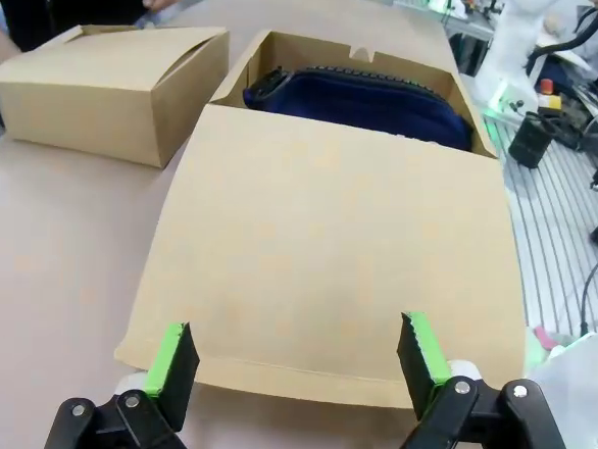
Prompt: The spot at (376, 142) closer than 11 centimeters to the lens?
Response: nope

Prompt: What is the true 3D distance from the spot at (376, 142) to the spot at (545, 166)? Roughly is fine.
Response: ~67 centimeters

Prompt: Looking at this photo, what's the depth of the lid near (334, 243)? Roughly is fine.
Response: ~21 centimeters

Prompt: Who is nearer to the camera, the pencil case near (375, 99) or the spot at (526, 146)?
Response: the pencil case near (375, 99)

